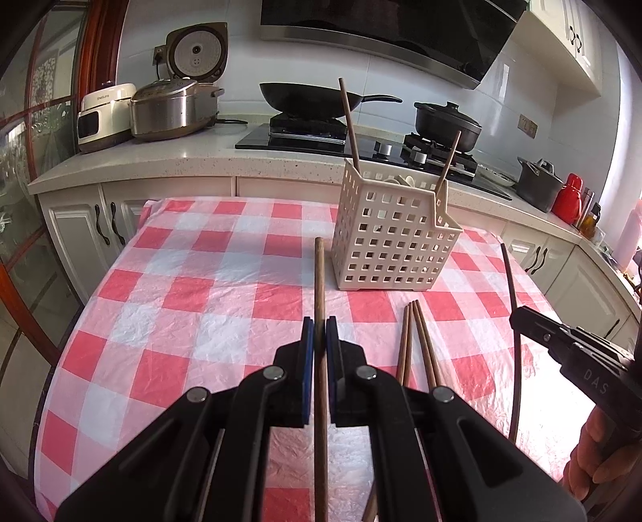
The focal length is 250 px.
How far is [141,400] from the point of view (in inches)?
6.15

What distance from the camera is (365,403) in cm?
6.5

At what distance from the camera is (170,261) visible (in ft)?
1.00

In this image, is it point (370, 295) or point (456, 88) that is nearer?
point (370, 295)

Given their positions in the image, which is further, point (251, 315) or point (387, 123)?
point (387, 123)

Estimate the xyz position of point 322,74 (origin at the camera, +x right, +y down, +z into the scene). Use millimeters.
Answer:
(9, -744, 765)

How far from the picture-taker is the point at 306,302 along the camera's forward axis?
0.29m

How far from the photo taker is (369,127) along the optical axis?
0.92 metres

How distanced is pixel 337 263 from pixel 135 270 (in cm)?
28.4

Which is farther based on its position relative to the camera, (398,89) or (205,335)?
(398,89)

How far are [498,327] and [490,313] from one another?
0.03 metres

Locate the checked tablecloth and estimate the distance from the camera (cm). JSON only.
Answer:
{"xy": [193, 281], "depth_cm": 28.4}

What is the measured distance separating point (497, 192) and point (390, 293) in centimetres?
55.7

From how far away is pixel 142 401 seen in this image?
0.509 feet

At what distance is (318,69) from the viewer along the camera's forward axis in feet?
2.47

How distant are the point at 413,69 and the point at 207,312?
1.13m

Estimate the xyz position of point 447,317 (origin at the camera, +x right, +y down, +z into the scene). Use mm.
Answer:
(171, 71, 296)

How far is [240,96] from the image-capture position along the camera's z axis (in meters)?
0.79
